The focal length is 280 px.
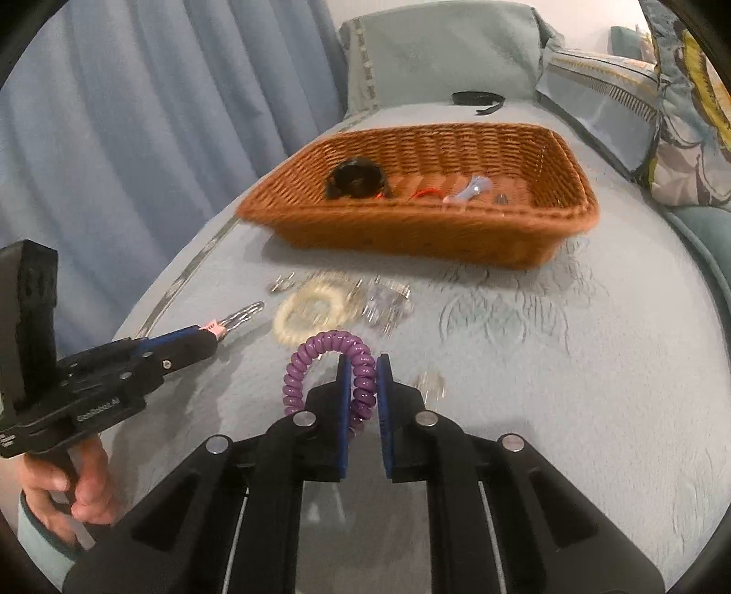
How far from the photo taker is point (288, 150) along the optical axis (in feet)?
2.53

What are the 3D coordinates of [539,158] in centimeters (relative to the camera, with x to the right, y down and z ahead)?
(17.5, -13.9, 21.6)

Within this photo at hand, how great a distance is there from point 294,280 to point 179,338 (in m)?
0.11

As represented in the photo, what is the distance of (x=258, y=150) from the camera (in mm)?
671

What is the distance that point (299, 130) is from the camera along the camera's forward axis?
76.7 cm

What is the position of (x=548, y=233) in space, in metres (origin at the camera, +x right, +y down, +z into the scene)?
(0.095, -0.033, 0.120)

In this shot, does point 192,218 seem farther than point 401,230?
Yes

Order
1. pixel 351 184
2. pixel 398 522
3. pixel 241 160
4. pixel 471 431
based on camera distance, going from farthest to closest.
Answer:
pixel 241 160
pixel 351 184
pixel 471 431
pixel 398 522

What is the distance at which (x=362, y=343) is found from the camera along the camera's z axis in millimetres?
125

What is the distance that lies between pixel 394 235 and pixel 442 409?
0.393 ft

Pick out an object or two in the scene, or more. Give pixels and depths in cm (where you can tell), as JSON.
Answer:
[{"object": "purple coil bracelet", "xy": [319, 350]}, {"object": "bed", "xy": [594, 366], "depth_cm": 11.8}]

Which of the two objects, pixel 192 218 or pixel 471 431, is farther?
pixel 192 218

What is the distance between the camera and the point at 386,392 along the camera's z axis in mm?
94

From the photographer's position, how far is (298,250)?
26.8 cm

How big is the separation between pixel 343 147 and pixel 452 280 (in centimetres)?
23.7

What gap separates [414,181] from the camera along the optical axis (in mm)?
285

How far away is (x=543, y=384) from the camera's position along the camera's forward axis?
0.12 m

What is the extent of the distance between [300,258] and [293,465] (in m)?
0.22
